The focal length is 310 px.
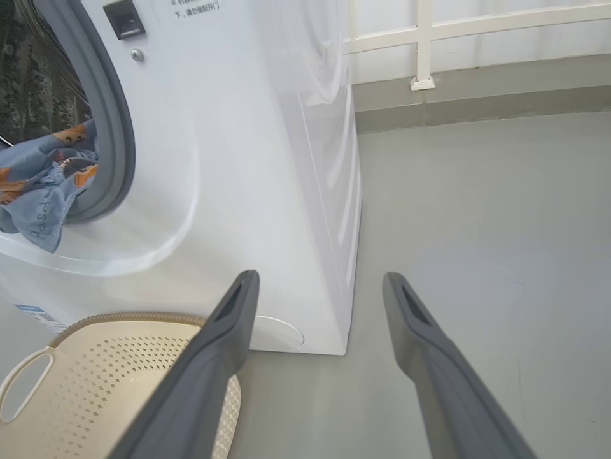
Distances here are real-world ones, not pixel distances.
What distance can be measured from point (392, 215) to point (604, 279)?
0.358 meters

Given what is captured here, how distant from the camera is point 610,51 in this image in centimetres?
82.9

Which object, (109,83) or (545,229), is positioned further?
(545,229)

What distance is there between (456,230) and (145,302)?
546 millimetres

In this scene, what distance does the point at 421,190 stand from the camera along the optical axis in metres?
0.703

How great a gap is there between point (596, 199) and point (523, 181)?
0.128 m

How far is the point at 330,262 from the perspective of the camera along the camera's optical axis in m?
0.355

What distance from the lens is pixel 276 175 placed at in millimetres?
246

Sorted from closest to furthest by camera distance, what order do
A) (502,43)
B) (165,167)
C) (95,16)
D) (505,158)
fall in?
(95,16) → (165,167) → (505,158) → (502,43)

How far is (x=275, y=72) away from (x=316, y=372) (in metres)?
0.408

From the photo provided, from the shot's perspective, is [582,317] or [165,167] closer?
[165,167]

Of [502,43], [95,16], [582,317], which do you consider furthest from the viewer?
[502,43]

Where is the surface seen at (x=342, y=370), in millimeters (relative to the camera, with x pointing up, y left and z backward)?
(-205, -54, -455)

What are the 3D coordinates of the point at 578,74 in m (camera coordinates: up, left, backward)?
(0.416, -0.733, -0.789)

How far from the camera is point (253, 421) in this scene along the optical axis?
43.5 cm

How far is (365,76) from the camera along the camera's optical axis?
0.995 meters

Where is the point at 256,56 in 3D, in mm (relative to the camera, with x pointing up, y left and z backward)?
(105, 30, -188)

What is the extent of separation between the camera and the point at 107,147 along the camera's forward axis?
0.911 ft

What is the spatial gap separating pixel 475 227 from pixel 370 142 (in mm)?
437

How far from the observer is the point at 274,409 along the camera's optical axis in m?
0.440

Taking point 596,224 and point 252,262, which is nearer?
point 252,262

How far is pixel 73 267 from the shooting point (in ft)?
1.382

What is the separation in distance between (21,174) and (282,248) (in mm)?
315
